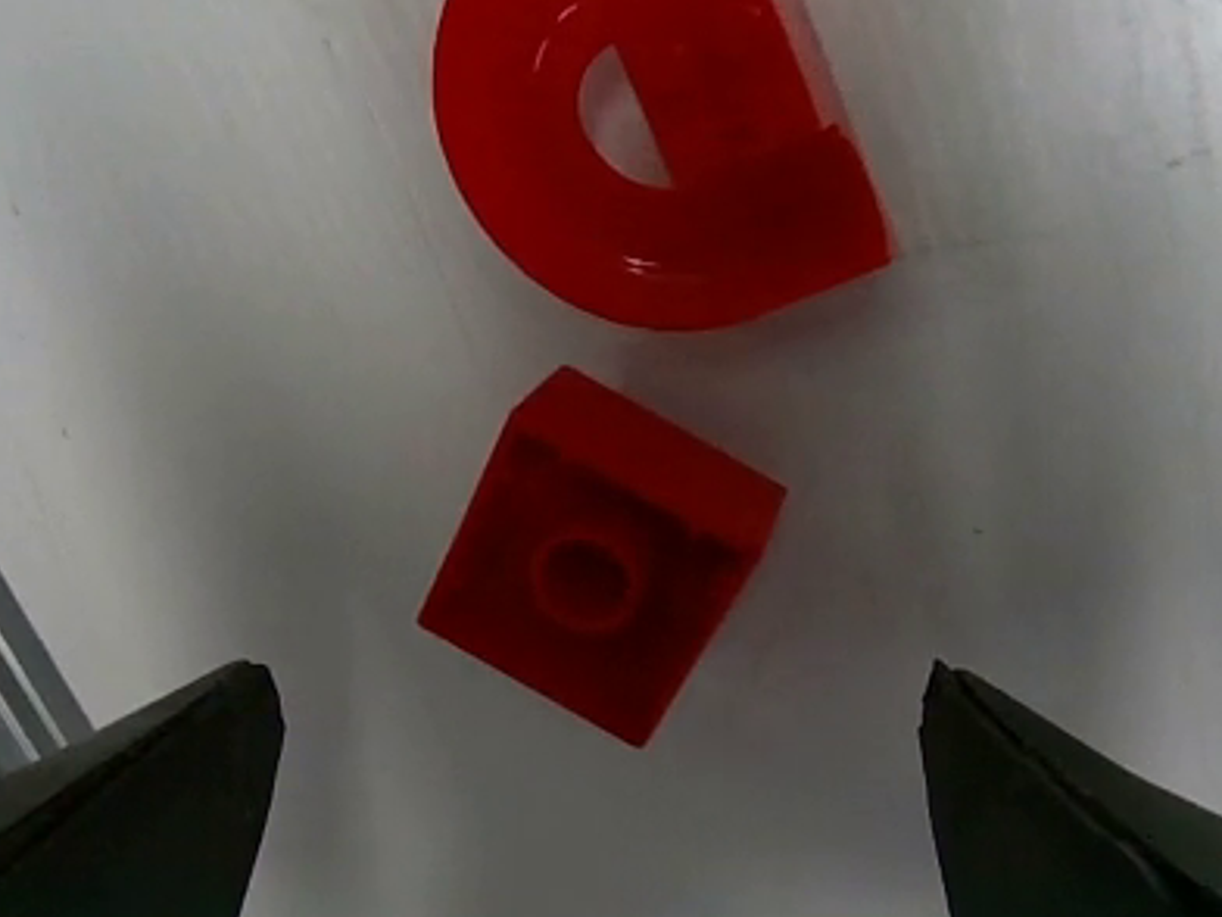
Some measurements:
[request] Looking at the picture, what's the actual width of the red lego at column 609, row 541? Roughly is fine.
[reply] 3 centimetres
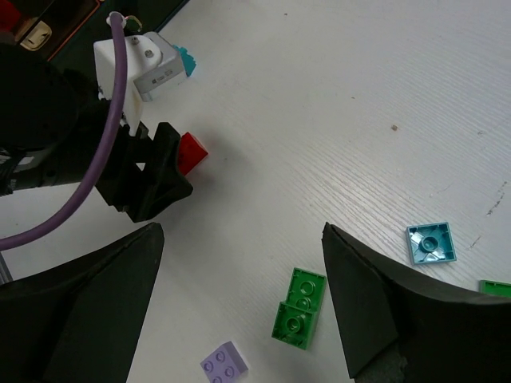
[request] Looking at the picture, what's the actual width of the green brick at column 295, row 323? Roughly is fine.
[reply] 4 centimetres
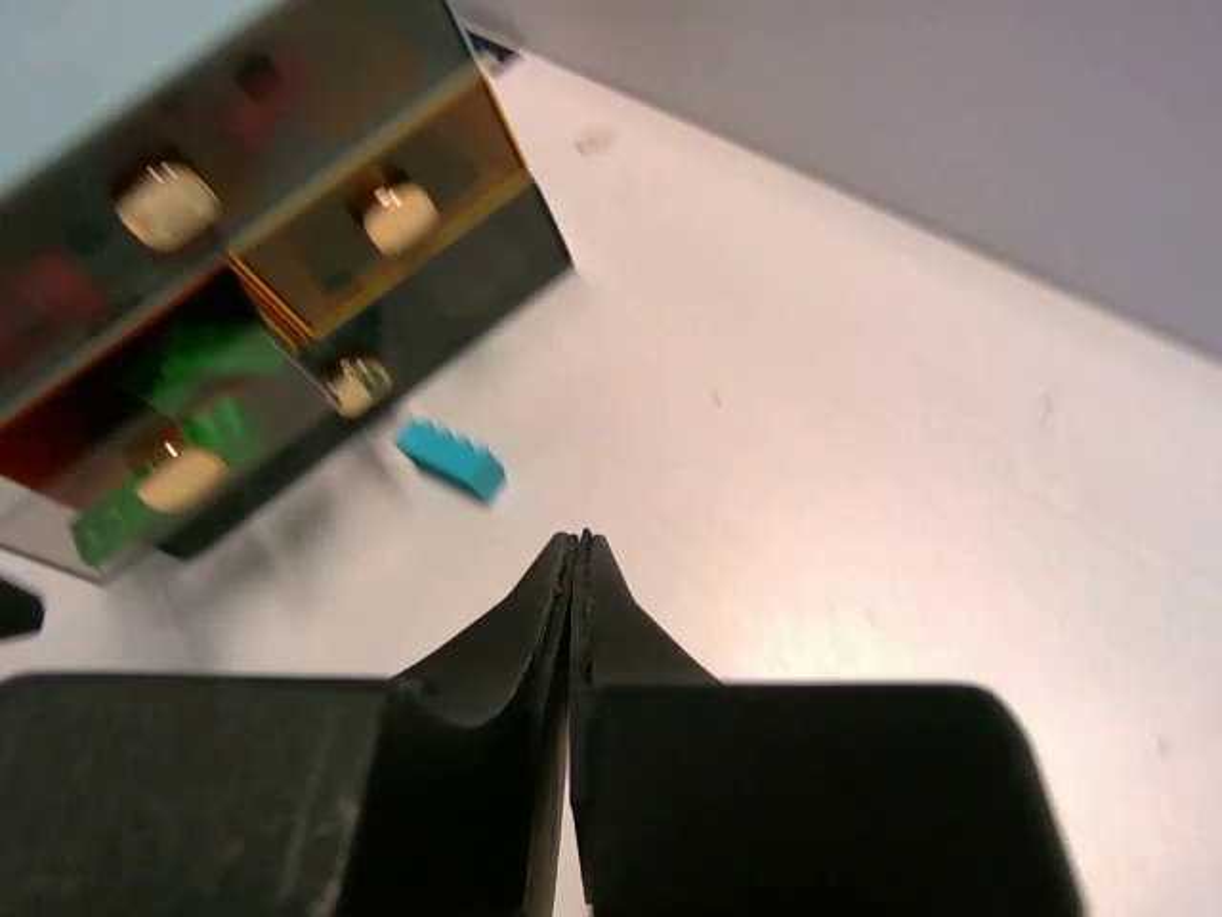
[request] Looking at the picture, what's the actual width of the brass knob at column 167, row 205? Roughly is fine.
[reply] 4 centimetres
